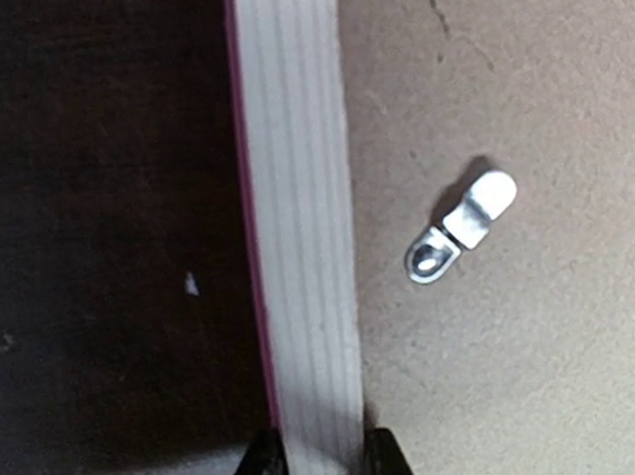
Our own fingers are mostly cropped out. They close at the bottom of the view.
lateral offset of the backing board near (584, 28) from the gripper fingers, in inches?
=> 2.2in to the right or so.
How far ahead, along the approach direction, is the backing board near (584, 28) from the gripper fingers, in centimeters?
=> 4.3cm in the pointing direction.
